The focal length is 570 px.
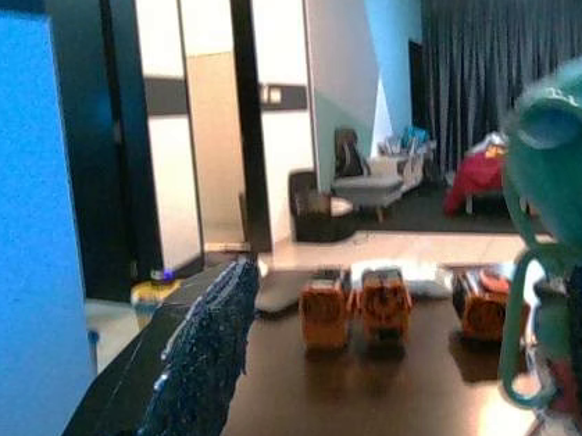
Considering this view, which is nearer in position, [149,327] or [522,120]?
[149,327]

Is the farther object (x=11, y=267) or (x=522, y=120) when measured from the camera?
(x=11, y=267)

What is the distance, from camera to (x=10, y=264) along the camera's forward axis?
294mm

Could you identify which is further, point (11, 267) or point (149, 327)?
point (11, 267)

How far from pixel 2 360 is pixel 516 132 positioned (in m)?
0.267

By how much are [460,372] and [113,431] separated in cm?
59.2

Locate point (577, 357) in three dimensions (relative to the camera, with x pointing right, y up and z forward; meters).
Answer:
(0.052, -0.025, 0.100)

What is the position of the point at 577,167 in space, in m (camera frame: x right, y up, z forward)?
(0.059, 0.010, 0.111)

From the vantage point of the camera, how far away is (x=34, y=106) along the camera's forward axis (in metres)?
0.307

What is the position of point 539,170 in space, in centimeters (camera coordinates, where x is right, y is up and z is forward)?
(5.4, 1.0, 11.9)

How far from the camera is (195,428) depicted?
0.084 meters

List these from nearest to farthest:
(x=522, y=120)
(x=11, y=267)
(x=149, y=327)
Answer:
(x=149, y=327)
(x=522, y=120)
(x=11, y=267)

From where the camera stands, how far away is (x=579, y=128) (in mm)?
110

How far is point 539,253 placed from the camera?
12.0 centimetres

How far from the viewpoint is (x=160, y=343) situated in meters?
0.083

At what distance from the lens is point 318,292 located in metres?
0.700

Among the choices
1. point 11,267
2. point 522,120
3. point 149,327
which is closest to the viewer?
point 149,327

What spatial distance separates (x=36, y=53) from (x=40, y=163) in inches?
2.33

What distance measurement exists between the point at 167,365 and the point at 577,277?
69 mm

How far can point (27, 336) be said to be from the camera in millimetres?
300

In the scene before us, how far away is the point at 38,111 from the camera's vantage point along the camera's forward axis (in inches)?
12.19

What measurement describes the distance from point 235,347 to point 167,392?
0.092 ft

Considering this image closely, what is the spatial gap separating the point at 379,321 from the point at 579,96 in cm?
60.9
